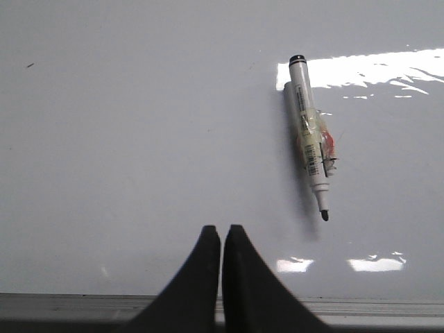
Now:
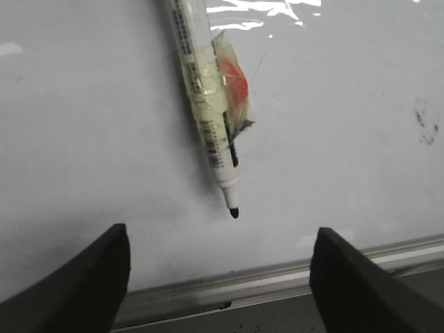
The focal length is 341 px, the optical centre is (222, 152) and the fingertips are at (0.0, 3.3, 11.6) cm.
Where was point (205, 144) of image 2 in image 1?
[307, 160]
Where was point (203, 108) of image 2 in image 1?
[308, 138]
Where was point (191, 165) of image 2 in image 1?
[294, 193]
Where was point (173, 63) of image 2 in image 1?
[290, 131]
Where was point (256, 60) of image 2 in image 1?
[339, 132]
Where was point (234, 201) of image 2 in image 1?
[324, 204]
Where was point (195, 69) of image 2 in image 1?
[305, 117]
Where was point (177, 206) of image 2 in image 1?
[281, 222]
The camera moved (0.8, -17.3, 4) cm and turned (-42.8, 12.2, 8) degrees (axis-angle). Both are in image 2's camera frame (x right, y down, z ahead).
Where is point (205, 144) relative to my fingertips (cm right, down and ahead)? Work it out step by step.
Same point in image 1: (307, 160)
Lens distortion: small
Corrected for the turn = (307, 160) rotated by (42.8, -12.2, -8) degrees = (223, -156)
Disparity in y = -156 − 144 = -300 px
Pixels from centre = -156 − 152 = -308 px
Depth = (focal length × move down − pixels from centre × move ahead) ÷ disparity = (341 × (-17.3) − (-308) × 4) ÷ (-300) = (-5899.3 − (-1232)) ÷ (-300) = -4667.3 ÷ (-300) = 15.6 cm
Right of the camera = (x − centre x) × depth ÷ focal length = (205 − 222) × 15.6 ÷ 341 = -0.8 cm
Down from the camera = (y − centre y) × depth ÷ focal length = (144 − 152) × 15.6 ÷ 341 = -0.4 cm
Offset = (right, down, depth) − fingertips = (-0.8, -0.4, 15.6) − (0.0, 3.3, 11.6) = (-0.8, -3.7, 4.0) cm
Between the fingers? no
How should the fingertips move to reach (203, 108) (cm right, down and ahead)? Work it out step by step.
Same point in image 1: (308, 138)
Lens distortion: small
Corrected for the turn = (308, 138) rotated by (42.8, -12.2, -8) degrees = (223, -197)
Disparity in y = -197 − 108 = -305 px
Pixels from centre = -197 − 152 = -349 px
Depth = (focal length × move down − pixels from centre × move ahead) ÷ disparity = (341 × (-17.3) − (-349) × 4) ÷ (-305) = (-5899.3 − (-1396)) ÷ (-305) = -4503.3 ÷ (-305) = 14.8 cm
Right of the camera = (x − centre x) × depth ÷ focal length = (203 − 222) × 14.8 ÷ 341 = -0.8 cm
Down from the camera = (y − centre y) × depth ÷ focal length = (108 − 152) × 14.8 ÷ 341 = -1.9 cm
Offset = (right, down, depth) − fingertips = (-0.8, -1.9, 14.8) − (0.0, 3.3, 11.6) = (-0.8, -5.2, 3.2) cm
Between the fingers? no
